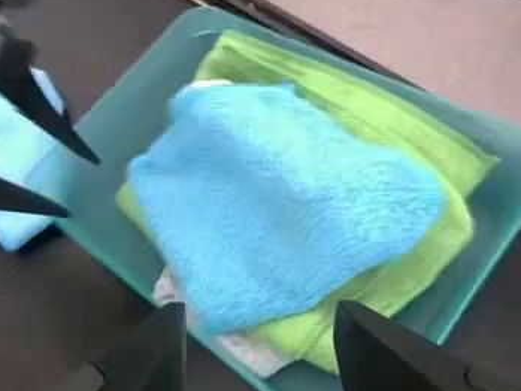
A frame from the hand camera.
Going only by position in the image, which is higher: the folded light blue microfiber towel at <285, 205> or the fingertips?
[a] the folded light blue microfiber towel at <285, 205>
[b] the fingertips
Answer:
[a]
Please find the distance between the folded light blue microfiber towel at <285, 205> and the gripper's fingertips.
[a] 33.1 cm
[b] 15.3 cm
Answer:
[b]
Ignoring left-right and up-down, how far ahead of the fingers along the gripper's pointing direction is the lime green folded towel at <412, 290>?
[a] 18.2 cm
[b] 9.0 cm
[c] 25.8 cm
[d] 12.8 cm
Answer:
[d]
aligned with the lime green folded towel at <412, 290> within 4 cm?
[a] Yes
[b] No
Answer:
[b]
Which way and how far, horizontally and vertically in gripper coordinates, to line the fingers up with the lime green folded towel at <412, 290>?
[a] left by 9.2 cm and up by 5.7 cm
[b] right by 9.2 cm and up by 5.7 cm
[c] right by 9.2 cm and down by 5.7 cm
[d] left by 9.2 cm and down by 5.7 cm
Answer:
[c]
